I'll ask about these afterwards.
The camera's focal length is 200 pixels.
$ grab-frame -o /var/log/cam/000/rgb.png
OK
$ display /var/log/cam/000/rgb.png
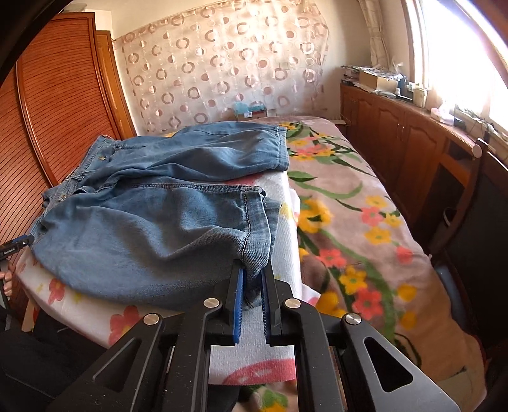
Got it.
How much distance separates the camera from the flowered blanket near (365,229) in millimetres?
Approximately 493 millimetres
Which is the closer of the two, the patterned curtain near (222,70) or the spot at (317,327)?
The spot at (317,327)
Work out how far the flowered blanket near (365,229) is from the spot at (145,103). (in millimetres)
Approximately 2467 millimetres
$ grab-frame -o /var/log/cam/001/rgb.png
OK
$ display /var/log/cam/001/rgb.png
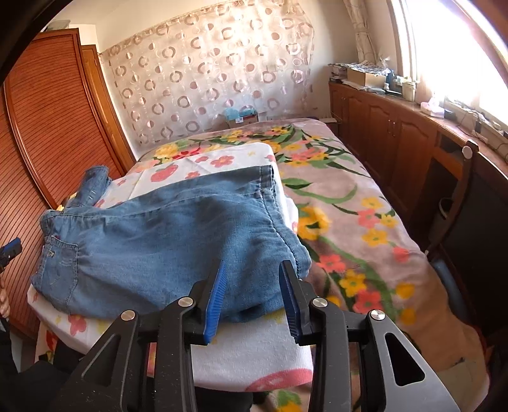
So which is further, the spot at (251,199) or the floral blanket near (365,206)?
The floral blanket near (365,206)
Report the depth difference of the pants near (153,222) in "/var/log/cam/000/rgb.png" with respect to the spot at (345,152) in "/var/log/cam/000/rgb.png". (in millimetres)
Approximately -649 millimetres
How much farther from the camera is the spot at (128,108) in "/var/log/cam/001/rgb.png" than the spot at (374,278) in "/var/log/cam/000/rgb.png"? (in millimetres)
1325 millimetres
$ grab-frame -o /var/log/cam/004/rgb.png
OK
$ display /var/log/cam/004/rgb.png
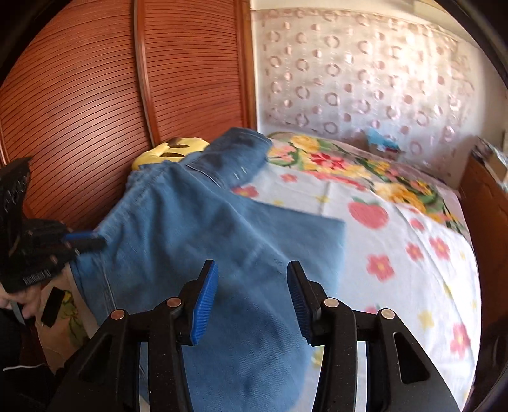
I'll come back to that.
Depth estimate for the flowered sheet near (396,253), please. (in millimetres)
Approximately 219 millimetres
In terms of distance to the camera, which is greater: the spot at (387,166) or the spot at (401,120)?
The spot at (401,120)
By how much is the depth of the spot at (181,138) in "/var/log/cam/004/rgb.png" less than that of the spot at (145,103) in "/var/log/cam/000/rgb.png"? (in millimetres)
968 millimetres
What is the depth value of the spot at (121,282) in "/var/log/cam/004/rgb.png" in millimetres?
Approximately 158 millimetres
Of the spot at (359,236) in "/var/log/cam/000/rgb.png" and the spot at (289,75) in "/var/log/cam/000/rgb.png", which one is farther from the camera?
The spot at (289,75) in "/var/log/cam/000/rgb.png"
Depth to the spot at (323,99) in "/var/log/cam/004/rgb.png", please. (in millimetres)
Approximately 1641 millimetres
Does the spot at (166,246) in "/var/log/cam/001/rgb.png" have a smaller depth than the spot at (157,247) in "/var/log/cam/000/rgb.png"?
No
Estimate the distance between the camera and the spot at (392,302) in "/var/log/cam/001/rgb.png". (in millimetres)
Approximately 348 millimetres
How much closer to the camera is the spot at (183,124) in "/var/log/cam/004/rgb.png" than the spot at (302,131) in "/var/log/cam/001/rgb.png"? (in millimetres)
343 millimetres
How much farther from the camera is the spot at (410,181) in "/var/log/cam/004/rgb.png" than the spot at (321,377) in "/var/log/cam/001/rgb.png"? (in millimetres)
883 millimetres
